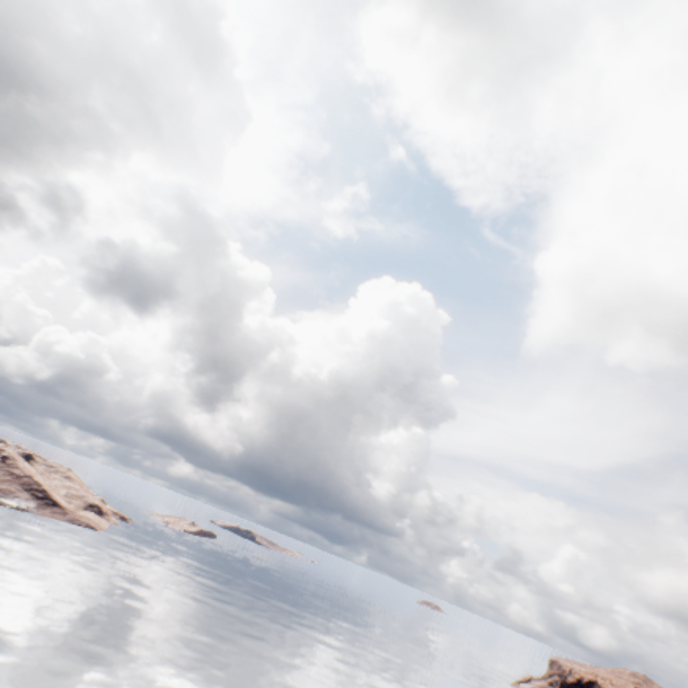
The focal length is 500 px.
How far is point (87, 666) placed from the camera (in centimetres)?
4709

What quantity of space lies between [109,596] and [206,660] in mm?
21415

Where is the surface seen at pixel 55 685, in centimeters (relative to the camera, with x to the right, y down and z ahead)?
(-2600, 3109, 4137)

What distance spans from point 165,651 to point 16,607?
1835 centimetres

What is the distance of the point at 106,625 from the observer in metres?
60.1

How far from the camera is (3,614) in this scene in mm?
51744

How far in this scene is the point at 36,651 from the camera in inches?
1827

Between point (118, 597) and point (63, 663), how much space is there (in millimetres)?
29803

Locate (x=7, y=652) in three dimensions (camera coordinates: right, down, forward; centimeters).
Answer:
(-3206, 2969, 4390)

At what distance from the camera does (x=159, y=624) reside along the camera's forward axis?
225 feet

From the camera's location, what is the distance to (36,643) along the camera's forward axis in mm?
48047

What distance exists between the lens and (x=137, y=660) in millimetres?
53185

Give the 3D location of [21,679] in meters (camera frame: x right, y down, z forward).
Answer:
(-28.34, 29.72, 40.27)

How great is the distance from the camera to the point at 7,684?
127ft

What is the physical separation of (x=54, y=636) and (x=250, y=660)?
28631mm

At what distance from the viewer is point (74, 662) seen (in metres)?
47.1
